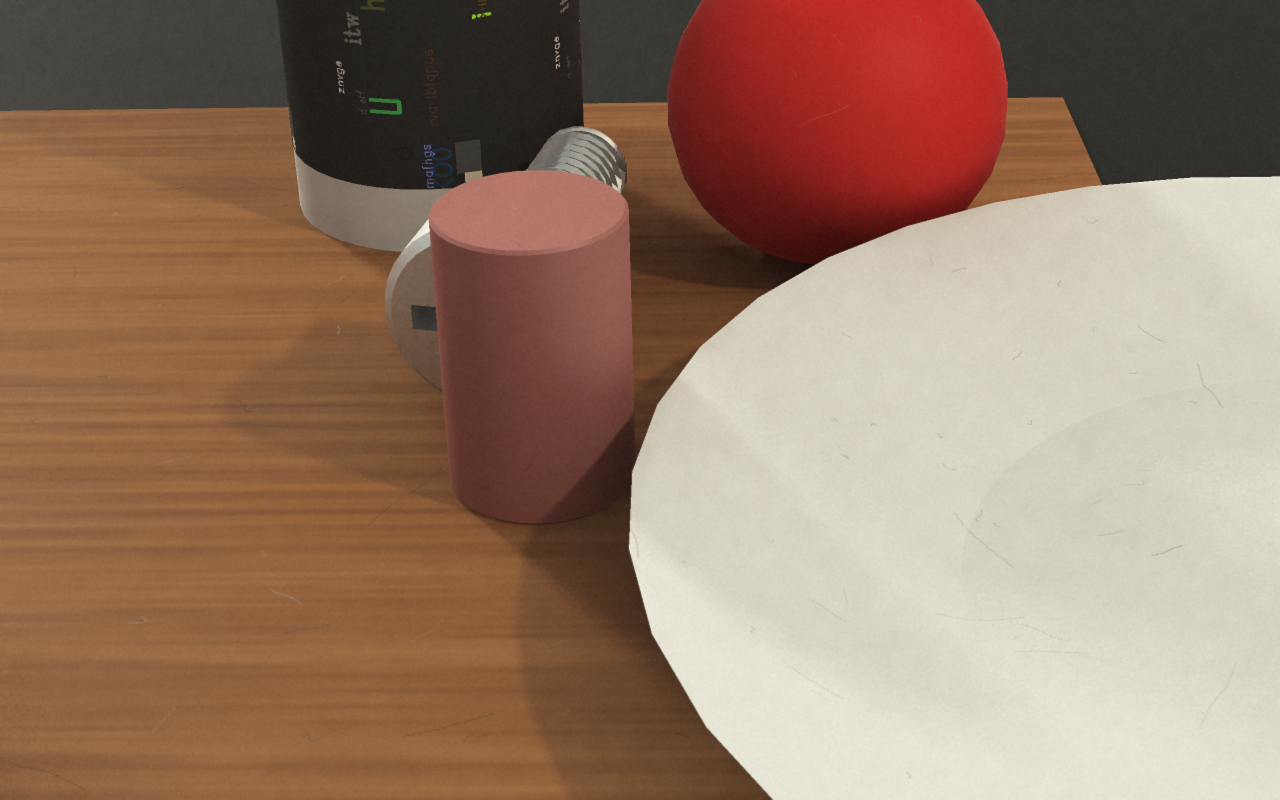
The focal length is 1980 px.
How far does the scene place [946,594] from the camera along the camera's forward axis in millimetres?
310

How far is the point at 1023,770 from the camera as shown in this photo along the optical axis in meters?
0.270

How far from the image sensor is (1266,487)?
0.336 metres

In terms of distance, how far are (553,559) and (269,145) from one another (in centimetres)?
19.7

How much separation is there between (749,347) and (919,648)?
75 millimetres

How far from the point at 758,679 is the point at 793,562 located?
0.036 meters

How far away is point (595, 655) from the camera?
306mm

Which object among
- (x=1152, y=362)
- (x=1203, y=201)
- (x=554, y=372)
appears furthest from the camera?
(x=1203, y=201)

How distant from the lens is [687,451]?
31.8cm

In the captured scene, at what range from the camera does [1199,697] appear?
0.288 meters

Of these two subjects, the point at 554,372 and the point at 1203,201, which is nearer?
the point at 554,372

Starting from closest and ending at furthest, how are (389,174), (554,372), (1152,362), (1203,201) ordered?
(554,372) < (1152,362) < (1203,201) < (389,174)

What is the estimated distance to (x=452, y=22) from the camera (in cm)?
40.7

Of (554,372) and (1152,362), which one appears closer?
(554,372)

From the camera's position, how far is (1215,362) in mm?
370

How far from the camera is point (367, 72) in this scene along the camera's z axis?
413 mm

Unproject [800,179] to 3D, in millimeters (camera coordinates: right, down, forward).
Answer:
(31, -43, 387)

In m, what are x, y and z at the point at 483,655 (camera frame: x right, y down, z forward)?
(-0.024, 0.040, 0.307)

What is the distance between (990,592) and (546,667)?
0.071 metres

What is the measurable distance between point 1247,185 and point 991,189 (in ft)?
0.227

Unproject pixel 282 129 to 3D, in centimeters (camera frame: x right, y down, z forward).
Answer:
(-9.0, -6.8, 49.6)

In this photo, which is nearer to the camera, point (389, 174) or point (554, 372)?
point (554, 372)

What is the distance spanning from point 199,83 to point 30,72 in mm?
50
